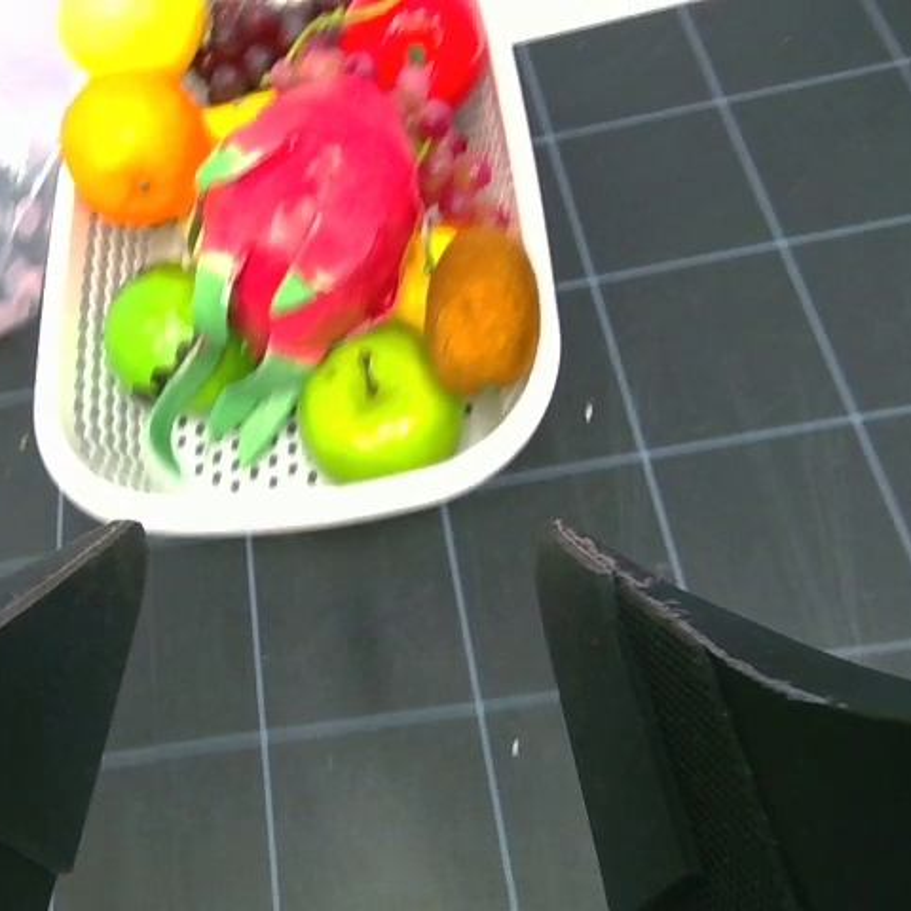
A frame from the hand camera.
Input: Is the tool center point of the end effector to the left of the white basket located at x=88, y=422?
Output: no
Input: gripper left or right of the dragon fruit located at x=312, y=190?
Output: right
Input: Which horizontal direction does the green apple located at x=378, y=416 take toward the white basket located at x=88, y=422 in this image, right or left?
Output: left
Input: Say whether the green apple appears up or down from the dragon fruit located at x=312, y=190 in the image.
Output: down
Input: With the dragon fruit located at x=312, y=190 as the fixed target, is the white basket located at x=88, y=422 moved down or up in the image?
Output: up
